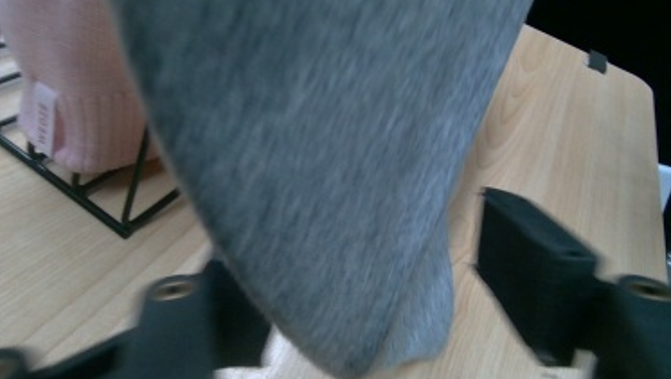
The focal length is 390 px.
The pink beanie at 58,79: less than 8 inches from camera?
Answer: yes
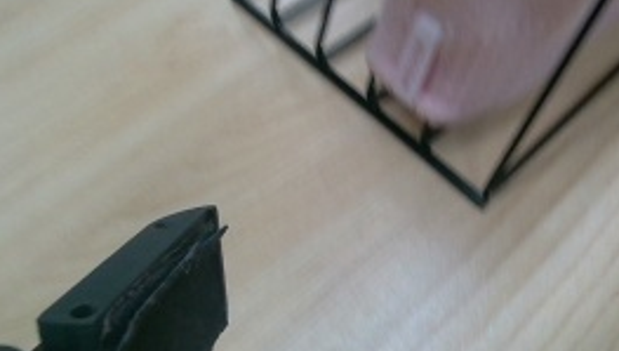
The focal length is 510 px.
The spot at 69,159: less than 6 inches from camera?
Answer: no
